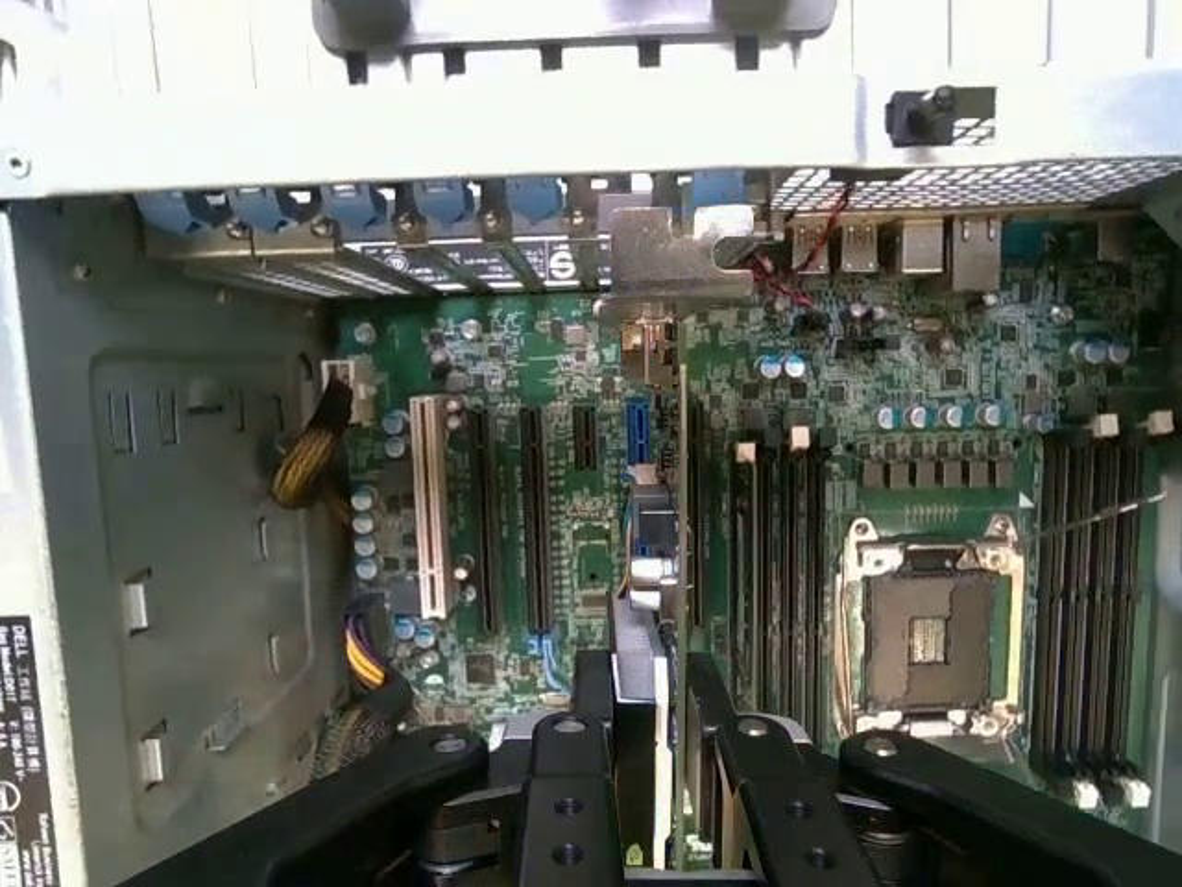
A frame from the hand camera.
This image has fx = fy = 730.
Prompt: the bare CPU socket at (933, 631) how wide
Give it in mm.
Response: 49 mm.

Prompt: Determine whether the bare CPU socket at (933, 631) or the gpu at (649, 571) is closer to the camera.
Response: The gpu.

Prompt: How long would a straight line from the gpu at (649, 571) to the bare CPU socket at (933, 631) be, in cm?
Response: 19.9 cm.

